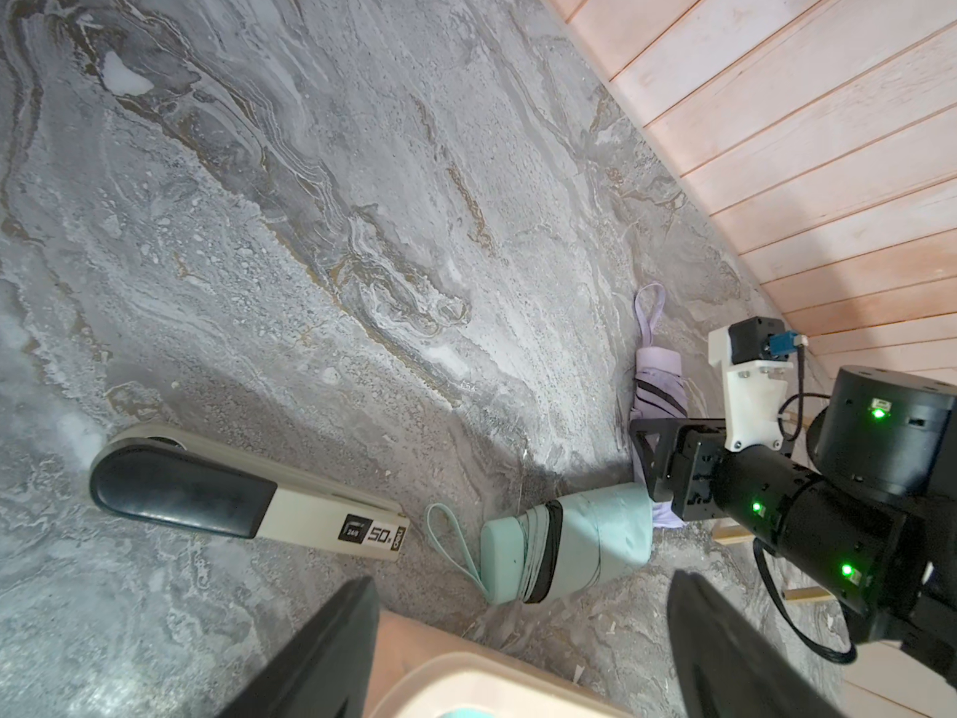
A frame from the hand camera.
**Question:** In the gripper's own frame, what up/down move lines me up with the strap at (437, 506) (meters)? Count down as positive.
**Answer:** 0.133

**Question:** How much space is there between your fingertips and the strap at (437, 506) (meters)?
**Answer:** 0.213

